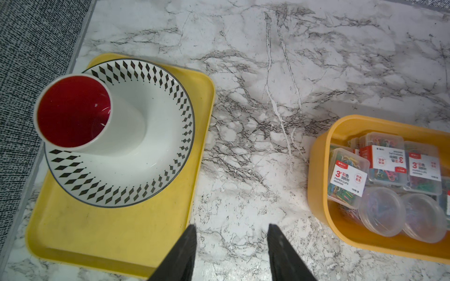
Q1. Say someone nudges the flat yellow tray at 109,231 straight toward the middle of the picture. Would it slide right or left?
A1. right

Q2. If the red-lined cup at 73,112 were slid straight up to the top edge of the photo, would it still be in the right half?
A2. no

